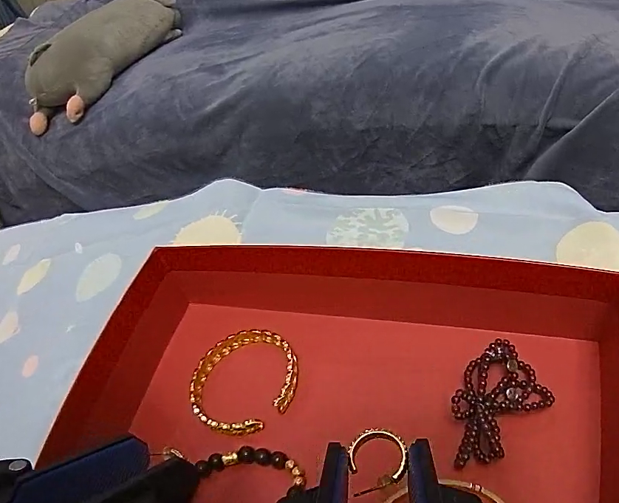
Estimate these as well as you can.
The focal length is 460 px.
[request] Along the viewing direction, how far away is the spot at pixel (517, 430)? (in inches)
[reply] 6.6 inches
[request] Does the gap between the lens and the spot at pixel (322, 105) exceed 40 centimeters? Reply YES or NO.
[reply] YES
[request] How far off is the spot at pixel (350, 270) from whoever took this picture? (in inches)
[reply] 8.4 inches
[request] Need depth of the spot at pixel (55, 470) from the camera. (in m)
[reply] 0.115 meters
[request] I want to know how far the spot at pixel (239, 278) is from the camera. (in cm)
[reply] 24.5 centimeters
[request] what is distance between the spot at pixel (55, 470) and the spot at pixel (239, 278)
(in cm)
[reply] 14.5 centimeters
